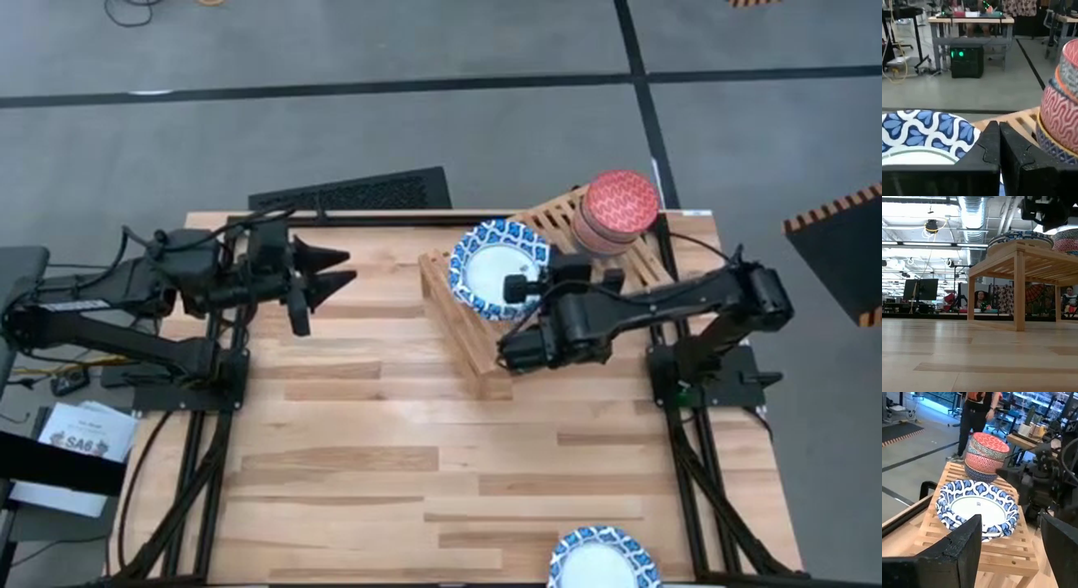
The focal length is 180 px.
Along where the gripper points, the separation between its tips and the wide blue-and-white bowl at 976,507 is 31.0 centimetres.
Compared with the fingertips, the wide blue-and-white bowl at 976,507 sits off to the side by 6.0 centimetres to the left.
